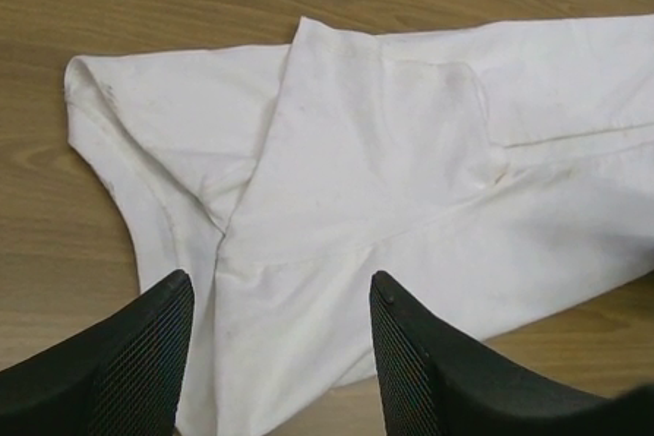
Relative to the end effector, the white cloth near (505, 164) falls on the right.
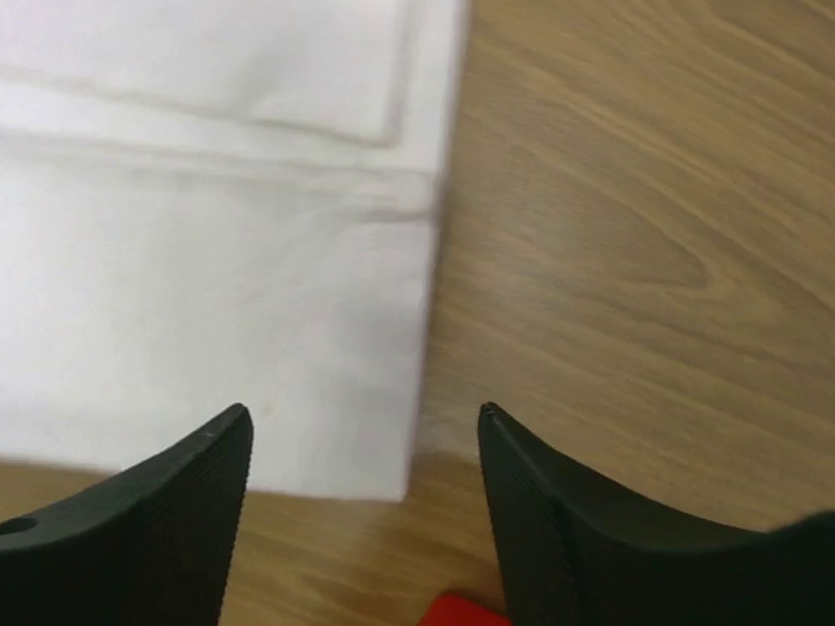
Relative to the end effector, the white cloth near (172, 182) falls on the left.
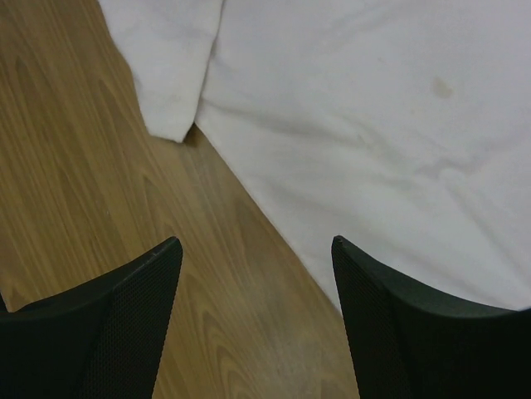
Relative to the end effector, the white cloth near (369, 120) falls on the right.
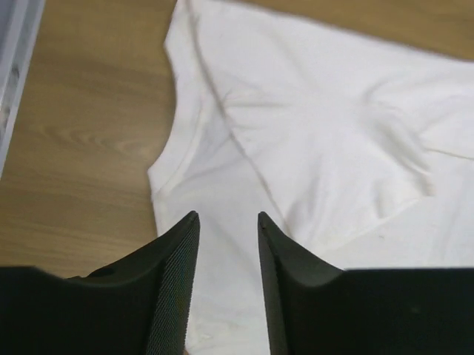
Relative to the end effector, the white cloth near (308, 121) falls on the right.
